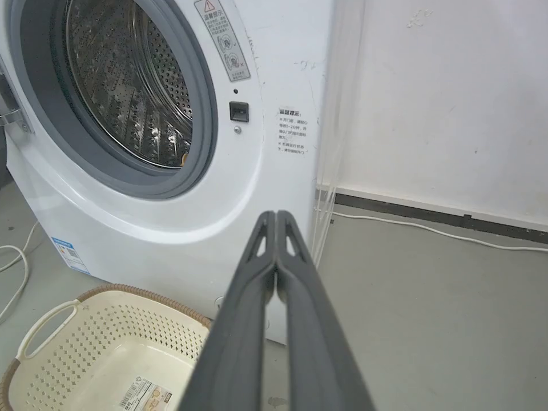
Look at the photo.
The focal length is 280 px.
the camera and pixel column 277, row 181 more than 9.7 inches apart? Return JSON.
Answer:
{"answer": true}
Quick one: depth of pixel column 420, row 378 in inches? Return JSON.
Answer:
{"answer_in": 21}
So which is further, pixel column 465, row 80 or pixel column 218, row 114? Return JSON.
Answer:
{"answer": "pixel column 465, row 80"}
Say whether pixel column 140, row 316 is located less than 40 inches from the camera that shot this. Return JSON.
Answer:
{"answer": true}
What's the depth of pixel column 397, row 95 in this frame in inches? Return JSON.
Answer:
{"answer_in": 28}
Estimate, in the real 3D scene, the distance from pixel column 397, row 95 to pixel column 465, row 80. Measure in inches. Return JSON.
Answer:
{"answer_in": 6}
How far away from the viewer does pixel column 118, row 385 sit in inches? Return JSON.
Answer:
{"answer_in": 20}
